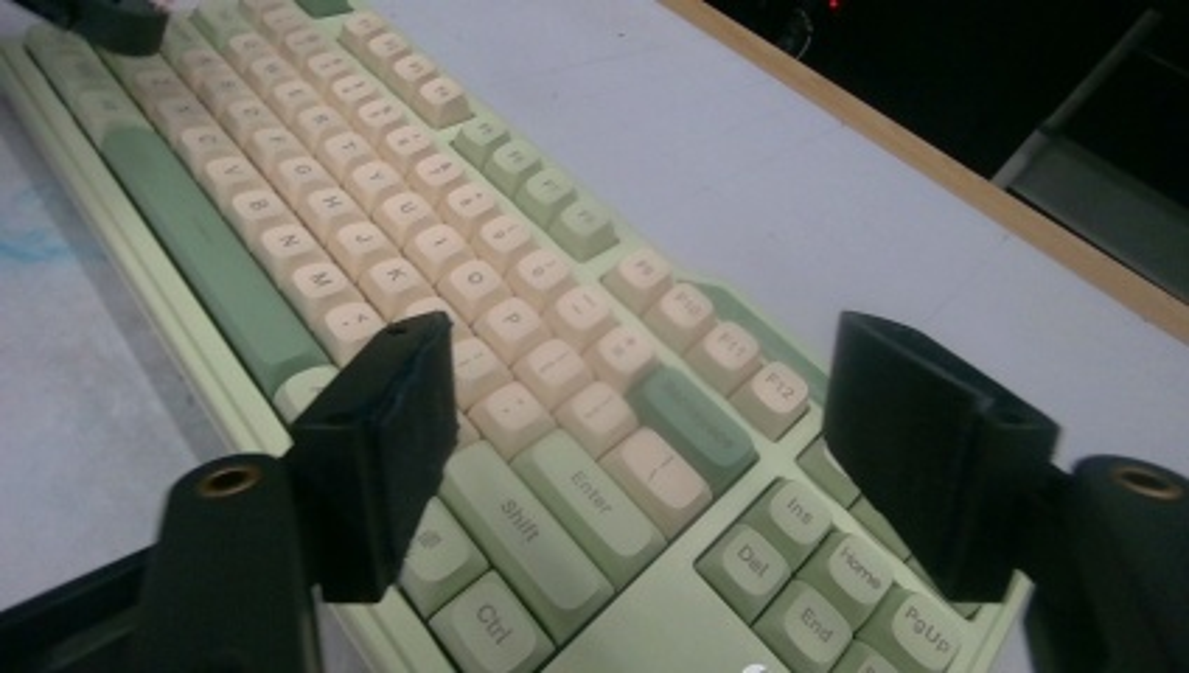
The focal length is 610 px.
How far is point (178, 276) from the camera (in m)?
0.17
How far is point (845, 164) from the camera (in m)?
0.36
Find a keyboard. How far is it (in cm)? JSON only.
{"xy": [315, 200], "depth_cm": 19.4}
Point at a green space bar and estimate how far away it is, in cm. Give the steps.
Pixel: (273, 343)
Opposite edges: (184, 272), (234, 236)
Size in pixels = sqrt((234 - 184)^2 + (272 - 236)^2) = 62 px
Real size: about 1.7 cm
Distance = focal length * real size / size in pixels = 610 * 1.7 / 62 = 16.7 cm
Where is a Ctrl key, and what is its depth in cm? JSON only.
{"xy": [483, 626], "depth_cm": 12.7}
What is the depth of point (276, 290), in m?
0.17
